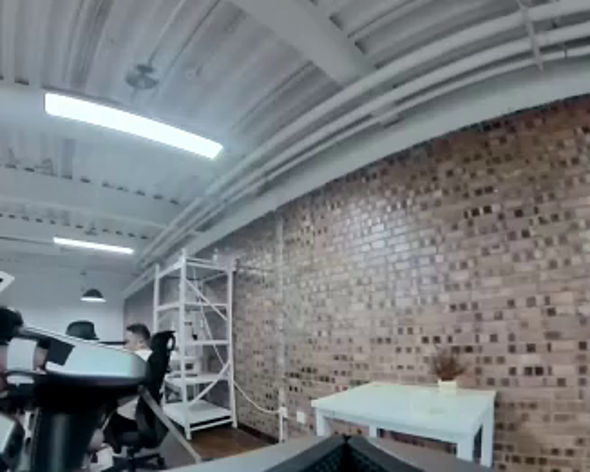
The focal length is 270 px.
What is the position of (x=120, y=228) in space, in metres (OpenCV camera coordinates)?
(-3.091, -0.242, 4.711)

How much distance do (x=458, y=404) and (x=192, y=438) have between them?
2.578 m

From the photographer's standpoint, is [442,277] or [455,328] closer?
[455,328]

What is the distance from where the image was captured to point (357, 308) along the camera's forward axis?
6.022ft

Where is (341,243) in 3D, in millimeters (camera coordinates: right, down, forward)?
(350, 49, 2105)

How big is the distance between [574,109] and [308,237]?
2.104 meters

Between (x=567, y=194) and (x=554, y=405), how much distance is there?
3.639 feet

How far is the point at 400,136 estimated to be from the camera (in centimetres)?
194.1

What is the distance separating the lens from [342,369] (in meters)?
1.781

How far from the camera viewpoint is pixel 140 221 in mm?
3833

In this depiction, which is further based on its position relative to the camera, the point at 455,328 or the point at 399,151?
the point at 399,151

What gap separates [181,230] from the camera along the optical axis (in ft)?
12.842

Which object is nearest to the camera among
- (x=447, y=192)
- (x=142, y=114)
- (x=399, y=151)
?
(x=447, y=192)

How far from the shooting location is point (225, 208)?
12.288 ft

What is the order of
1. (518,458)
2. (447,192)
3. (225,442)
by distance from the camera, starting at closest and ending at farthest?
(518,458) → (447,192) → (225,442)

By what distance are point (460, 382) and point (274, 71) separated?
2.477 metres

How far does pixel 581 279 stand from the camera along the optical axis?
34.54 inches

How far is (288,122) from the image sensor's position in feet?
8.400

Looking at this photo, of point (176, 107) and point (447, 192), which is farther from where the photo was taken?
point (176, 107)

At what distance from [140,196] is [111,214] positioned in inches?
18.08

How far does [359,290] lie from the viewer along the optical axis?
1.863m

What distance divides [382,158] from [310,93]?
817 millimetres

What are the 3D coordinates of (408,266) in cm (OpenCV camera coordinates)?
(70.9, 17.6, 162.9)
